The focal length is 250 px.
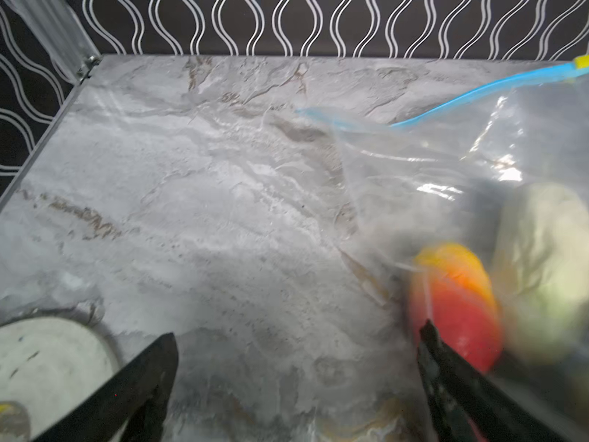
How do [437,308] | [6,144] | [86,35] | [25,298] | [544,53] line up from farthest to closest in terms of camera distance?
1. [544,53]
2. [86,35]
3. [6,144]
4. [25,298]
5. [437,308]

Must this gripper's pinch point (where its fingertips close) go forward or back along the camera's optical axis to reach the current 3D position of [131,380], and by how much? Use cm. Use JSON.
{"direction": "back", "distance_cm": 2.1}

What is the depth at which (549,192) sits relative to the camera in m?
0.170

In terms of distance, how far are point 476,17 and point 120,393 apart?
0.521 metres

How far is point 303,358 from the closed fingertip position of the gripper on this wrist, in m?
0.074

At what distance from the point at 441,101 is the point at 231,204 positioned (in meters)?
0.276

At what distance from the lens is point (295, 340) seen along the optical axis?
166 millimetres

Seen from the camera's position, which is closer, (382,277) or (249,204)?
(382,277)

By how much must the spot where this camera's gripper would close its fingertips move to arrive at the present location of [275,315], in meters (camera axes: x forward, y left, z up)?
(0.077, 0.014, -0.015)

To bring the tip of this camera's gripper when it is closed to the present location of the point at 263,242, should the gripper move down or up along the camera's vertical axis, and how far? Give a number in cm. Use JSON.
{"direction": "up", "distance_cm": 3.0}

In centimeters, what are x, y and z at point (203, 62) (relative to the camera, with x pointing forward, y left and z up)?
(31.6, 11.9, 19.5)

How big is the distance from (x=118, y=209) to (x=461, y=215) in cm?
29.6

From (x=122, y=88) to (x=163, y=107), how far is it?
0.205ft

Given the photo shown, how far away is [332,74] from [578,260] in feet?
0.942

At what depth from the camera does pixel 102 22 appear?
1.066 feet

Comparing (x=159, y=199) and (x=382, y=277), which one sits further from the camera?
(x=159, y=199)

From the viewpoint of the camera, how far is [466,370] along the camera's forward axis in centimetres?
7.3

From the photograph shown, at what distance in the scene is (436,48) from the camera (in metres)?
0.368

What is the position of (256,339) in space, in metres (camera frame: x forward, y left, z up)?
(0.166, 0.025, -0.072)

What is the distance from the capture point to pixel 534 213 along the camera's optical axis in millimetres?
162

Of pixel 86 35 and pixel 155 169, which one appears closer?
pixel 155 169

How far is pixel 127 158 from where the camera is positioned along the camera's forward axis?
23.6 cm

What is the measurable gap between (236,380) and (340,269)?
9.6 cm

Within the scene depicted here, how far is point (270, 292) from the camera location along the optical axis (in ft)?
0.592

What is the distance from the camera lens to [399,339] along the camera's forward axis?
0.552 feet

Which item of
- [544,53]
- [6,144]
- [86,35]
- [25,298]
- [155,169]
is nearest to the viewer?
[25,298]

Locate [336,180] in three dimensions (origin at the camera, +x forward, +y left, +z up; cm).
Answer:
(23.0, -4.0, 3.6)
